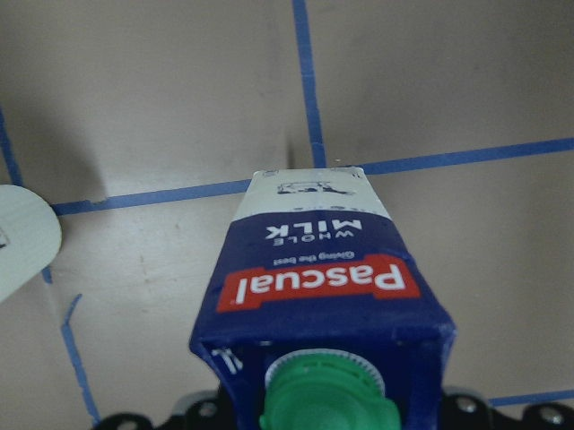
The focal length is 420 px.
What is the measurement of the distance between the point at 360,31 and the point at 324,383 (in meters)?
0.268

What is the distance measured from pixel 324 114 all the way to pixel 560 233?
0.219 metres

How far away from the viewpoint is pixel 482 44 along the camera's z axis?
0.301 m

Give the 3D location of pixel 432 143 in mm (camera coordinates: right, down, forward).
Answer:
(111, -55, 322)

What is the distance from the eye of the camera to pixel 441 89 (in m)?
0.310

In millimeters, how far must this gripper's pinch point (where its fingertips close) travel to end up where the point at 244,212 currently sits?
72

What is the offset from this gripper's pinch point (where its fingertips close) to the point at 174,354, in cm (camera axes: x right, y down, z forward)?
(-11.6, 6.9, 22.0)

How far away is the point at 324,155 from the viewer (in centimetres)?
32.6

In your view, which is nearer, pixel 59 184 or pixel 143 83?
pixel 143 83

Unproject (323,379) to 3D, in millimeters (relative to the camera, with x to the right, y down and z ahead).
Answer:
(8, 39, 99)

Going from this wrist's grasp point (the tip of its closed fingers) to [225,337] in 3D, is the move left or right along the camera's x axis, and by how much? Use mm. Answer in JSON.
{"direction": "left", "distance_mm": 28}

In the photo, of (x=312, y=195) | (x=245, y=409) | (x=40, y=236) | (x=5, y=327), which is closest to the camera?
(x=245, y=409)

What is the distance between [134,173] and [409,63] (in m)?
0.227

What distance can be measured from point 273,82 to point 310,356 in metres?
0.247

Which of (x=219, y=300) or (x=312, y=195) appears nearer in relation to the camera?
(x=219, y=300)

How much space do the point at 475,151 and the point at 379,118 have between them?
0.080m

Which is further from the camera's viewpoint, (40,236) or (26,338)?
(26,338)

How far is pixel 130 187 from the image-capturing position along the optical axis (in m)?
0.335

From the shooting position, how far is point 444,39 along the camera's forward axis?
0.300 m

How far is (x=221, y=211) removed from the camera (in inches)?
13.37

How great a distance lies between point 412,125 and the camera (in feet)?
1.044

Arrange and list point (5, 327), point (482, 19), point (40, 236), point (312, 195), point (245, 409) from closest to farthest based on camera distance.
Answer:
point (245, 409) < point (312, 195) < point (482, 19) < point (40, 236) < point (5, 327)

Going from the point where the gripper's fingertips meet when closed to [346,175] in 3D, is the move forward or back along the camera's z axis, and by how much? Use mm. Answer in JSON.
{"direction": "forward", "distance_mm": 78}

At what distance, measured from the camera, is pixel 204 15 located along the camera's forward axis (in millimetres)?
297

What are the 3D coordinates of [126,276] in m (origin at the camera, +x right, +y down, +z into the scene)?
(-0.139, 0.053, 0.358)

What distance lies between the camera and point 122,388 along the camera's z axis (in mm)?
392

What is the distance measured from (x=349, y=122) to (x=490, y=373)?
0.265m
